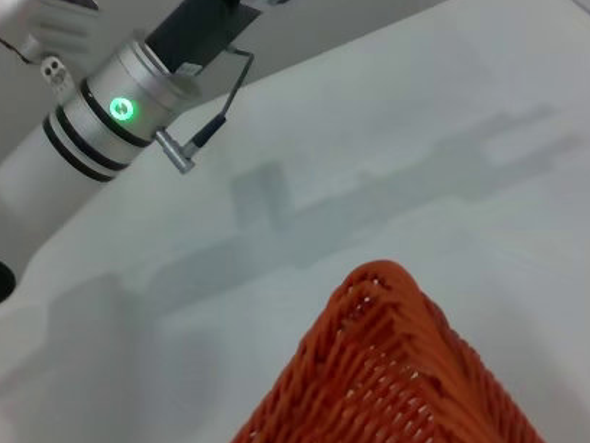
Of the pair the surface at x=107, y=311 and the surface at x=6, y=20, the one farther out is the surface at x=107, y=311.
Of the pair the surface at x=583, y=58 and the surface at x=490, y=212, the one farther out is the surface at x=583, y=58.
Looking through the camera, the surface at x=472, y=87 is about 70 centimeters away.
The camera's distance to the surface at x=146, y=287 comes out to 68 centimeters.
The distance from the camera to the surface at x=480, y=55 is 74 centimeters.
